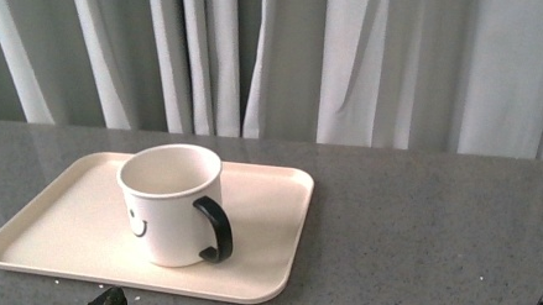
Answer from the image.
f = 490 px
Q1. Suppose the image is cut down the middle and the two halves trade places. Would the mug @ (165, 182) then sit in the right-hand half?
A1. yes

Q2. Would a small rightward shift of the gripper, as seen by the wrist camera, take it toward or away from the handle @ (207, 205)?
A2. away from

